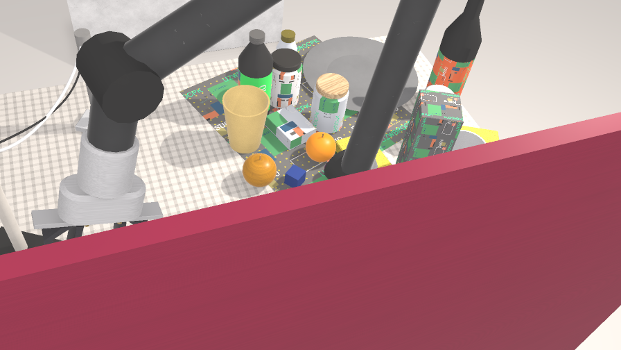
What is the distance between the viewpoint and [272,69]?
1.154 meters

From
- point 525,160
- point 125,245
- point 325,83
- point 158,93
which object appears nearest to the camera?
point 125,245

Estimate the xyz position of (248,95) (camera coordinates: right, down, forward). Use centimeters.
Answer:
(-12.0, -15.4, 114.4)

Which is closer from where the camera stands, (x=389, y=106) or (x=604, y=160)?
(x=604, y=160)

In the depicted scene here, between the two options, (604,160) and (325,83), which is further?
(325,83)

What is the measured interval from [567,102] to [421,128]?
172.1 cm

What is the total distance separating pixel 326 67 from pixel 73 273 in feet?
3.397

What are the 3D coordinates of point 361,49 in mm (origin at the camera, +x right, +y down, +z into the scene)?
(122, -300, 1416)

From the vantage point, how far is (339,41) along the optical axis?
1.420 meters

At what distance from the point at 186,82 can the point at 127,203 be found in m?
0.708

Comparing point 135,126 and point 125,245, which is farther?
point 135,126

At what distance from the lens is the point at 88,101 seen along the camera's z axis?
121.6cm

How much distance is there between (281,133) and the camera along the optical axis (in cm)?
118.1

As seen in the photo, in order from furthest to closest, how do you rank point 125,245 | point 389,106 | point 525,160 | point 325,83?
point 325,83
point 389,106
point 525,160
point 125,245

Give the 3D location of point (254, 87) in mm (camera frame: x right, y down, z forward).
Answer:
(-107, -168, 1130)

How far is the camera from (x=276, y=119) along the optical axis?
1199 millimetres

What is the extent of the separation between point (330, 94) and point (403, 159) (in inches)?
7.64

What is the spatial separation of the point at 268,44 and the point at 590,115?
4.462 ft

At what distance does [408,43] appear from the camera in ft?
2.335

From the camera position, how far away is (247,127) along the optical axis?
1100 mm

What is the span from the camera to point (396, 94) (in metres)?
0.767

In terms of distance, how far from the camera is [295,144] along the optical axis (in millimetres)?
1185

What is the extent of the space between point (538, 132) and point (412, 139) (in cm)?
51.0
